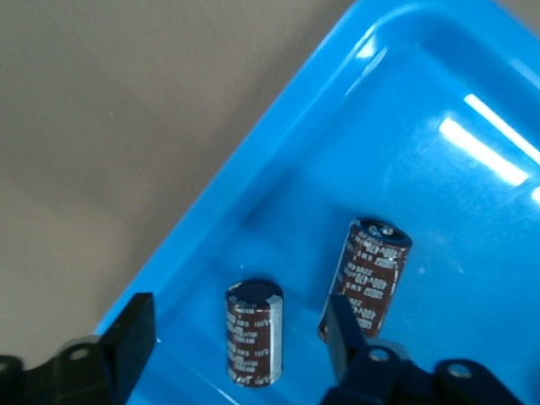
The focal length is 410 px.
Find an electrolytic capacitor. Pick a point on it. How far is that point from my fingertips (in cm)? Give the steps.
Where the fingertips would meet: at (240, 325), depth ≈ 16.4 cm
Electrolytic capacitor: at (254, 302), depth ≈ 20.2 cm
Forward = object depth - fingertip depth = 20.2 - 16.4 = 3.8 cm
Right of the fingertips ≈ 0.5 cm
Down from the fingertips ≈ 0.3 cm
Straight-line distance = sqrt(forward^2 + right^2 + down^2) = sqrt(3.8^2 + 0.5^2 + 0.3^2) = 3.8 cm
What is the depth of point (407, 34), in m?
0.17
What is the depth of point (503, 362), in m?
0.21
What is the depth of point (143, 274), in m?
0.20
